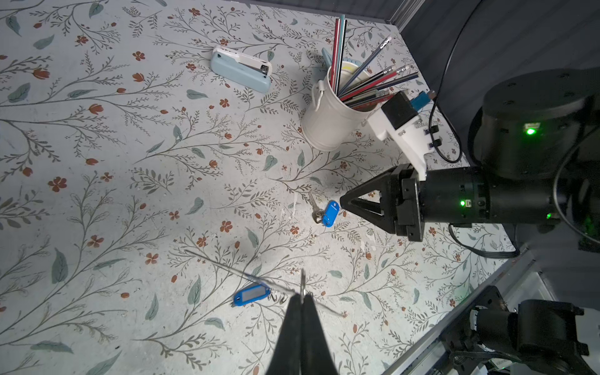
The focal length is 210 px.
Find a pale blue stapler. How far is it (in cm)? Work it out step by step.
Position in the image: (242, 68)
Endpoints: (236, 82), (246, 54)
Apparent span = sqrt((246 - 236)**2 + (82 - 54)**2) = 30 px
Physical span ~ 5.1 cm
Depth = focal length * physical span / apparent span = 210 * 5.1 / 30 = 35.7 cm
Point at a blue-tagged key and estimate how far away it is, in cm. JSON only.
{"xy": [332, 210], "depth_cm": 36.8}
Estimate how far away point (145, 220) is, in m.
0.271
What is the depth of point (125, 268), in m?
0.249
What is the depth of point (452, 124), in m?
0.648
